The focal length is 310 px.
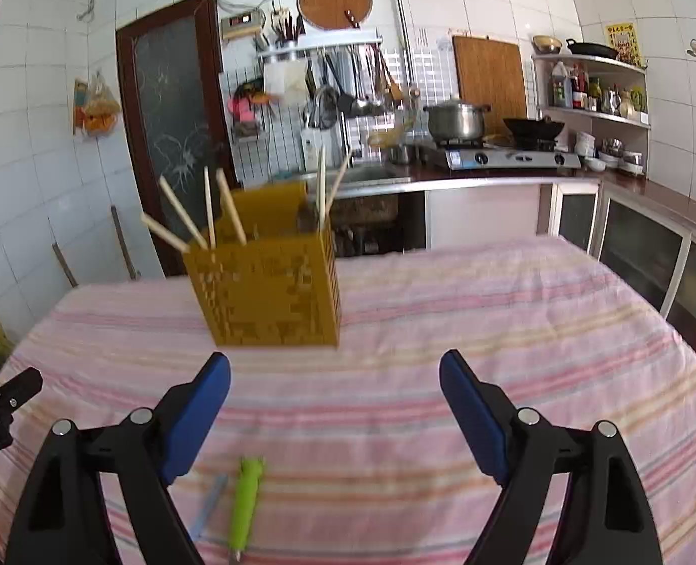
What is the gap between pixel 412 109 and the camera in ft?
4.356

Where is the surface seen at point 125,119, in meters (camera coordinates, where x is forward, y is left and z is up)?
(1.228, 1.253, 0.914)

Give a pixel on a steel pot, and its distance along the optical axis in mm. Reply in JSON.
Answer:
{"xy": [455, 120], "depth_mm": 1038}

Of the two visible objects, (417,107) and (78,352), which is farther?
(417,107)

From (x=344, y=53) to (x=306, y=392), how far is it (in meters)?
1.474

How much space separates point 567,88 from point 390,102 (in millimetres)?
1046

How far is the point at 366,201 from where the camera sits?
1089mm

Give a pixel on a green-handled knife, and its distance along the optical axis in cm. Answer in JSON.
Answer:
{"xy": [245, 496], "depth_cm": 17.5}

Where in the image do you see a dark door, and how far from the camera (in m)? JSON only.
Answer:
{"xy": [171, 130], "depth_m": 1.320}

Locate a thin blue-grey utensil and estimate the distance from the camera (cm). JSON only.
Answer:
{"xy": [208, 506], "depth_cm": 17.0}

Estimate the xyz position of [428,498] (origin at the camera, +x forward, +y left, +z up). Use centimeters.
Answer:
(17.2, -5.7, -15.1)

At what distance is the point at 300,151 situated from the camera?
1430mm

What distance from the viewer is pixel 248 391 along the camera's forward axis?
10.99 inches

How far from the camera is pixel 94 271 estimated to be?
1280 mm

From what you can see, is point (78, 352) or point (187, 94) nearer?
point (78, 352)

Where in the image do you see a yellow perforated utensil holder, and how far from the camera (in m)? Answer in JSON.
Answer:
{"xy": [267, 285], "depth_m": 0.301}

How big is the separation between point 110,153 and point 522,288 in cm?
201.4

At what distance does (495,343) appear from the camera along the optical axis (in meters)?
0.294

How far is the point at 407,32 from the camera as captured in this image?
3.773 feet

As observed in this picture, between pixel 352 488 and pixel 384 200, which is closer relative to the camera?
pixel 352 488

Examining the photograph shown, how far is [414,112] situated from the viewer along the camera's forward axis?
1335 mm

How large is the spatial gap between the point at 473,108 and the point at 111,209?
200.3cm
